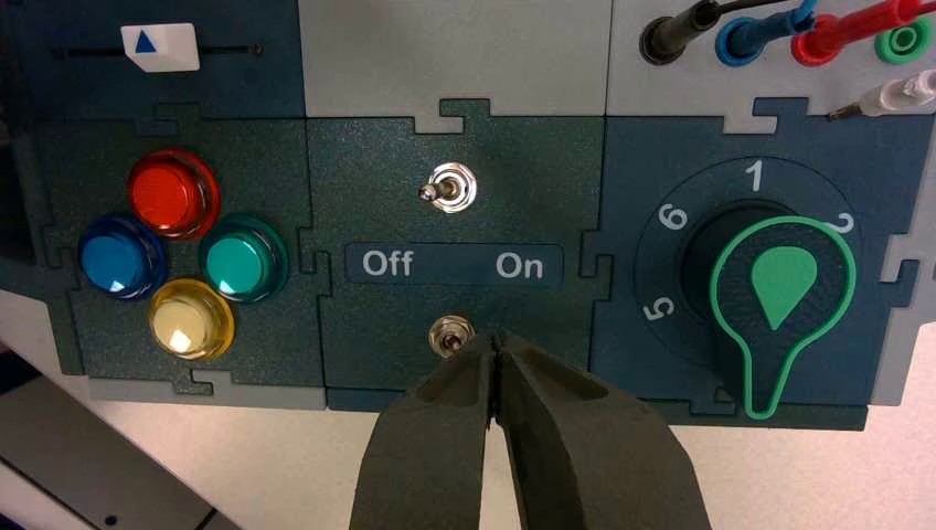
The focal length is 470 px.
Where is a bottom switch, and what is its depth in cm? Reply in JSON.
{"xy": [449, 335], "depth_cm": 16.7}
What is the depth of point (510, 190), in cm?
15.6
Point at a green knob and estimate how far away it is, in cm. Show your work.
Pixel: (779, 299)
Endpoints: (711, 266), (816, 340)
Apparent span = √((816 - 711)² + (340 - 266)²) = 128 px
Actual span ≈ 3.9 cm
Distance from the camera = focal length × actual span / apparent span = 470 × 3.9 / 128 = 14.3 cm
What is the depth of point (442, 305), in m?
0.167
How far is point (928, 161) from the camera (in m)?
0.144
